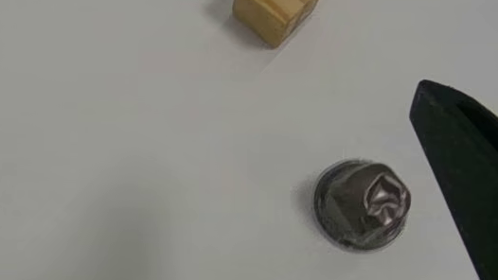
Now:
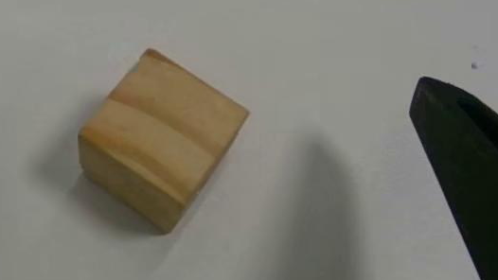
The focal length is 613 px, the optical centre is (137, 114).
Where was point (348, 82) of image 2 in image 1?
out of view
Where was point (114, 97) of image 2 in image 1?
out of view
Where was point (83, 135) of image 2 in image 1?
out of view
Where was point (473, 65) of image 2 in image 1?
out of view
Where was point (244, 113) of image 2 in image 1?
out of view
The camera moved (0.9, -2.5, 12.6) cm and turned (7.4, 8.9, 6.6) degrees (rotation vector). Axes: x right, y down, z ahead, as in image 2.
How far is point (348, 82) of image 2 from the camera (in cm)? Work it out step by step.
Match in image 1: out of view, so can't triangulate
Estimated depth ~ 15.7 cm
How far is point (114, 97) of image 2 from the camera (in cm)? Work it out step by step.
Match in image 1: out of view, so can't triangulate
Estimated depth ~ 12.4 cm
